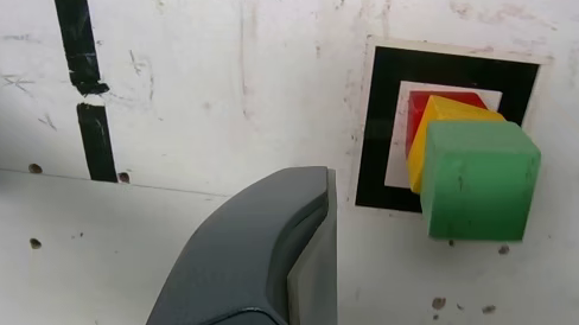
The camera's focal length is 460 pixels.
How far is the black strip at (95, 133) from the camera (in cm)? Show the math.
Actual size ≈ 5.4 cm
Edges: (90, 104), (103, 180)
Size in pixels = √((103 - 90)² + (180 - 104)²) = 77 px
Depth = focal length × actual size / size in pixels = 460 × 5.4 / 77 = 32.3 cm
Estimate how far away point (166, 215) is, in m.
0.341
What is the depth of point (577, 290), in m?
0.339
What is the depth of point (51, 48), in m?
0.287
